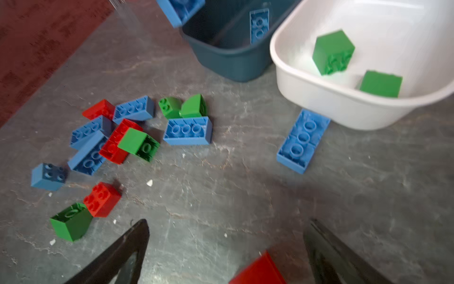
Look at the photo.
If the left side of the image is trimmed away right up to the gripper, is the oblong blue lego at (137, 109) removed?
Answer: yes
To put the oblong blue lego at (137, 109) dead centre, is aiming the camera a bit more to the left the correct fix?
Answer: yes
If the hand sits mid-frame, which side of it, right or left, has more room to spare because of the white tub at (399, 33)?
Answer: left
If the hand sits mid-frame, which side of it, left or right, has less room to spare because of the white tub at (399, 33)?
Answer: right
